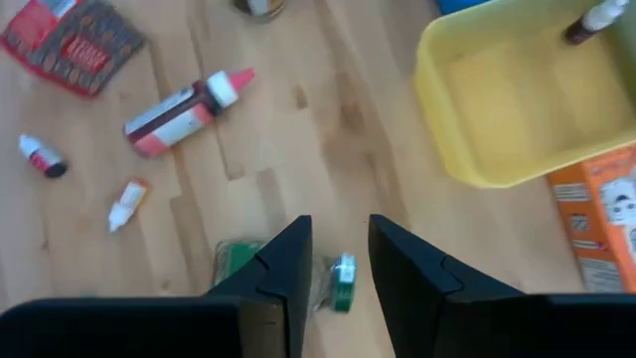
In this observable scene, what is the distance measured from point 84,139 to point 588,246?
0.44 m

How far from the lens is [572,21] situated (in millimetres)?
283

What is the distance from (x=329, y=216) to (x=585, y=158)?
196 millimetres

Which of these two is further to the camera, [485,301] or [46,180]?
[46,180]

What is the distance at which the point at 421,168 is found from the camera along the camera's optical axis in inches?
11.01

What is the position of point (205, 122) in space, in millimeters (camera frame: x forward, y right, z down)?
(276, -94, -47)

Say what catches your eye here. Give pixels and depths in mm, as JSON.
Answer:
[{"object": "orange box", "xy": [608, 213], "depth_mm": 229}]

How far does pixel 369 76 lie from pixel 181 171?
19.0 cm

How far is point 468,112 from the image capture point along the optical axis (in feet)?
0.93

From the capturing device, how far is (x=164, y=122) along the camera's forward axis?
0.26 meters

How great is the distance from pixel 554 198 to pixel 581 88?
101mm

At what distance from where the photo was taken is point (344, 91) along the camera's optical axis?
11.43 inches

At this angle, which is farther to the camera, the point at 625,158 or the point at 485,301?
the point at 625,158

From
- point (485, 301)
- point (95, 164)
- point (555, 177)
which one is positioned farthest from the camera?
point (95, 164)

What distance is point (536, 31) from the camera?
0.936 ft

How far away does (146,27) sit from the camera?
1.008ft

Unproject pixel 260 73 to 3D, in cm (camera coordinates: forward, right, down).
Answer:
(29.7, -5.0, -9.6)

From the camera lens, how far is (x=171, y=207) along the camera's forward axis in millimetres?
288
